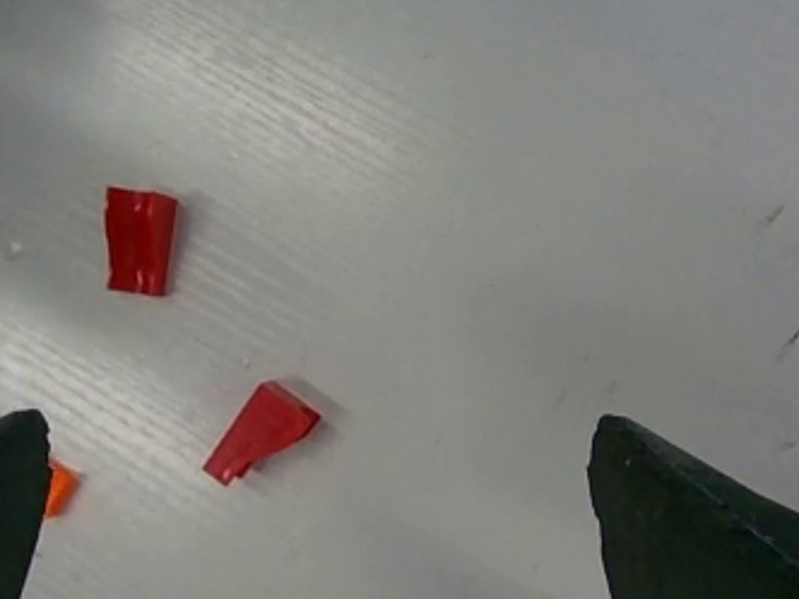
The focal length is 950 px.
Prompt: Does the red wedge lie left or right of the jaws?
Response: left

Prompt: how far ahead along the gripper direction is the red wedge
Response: 2.9 inches

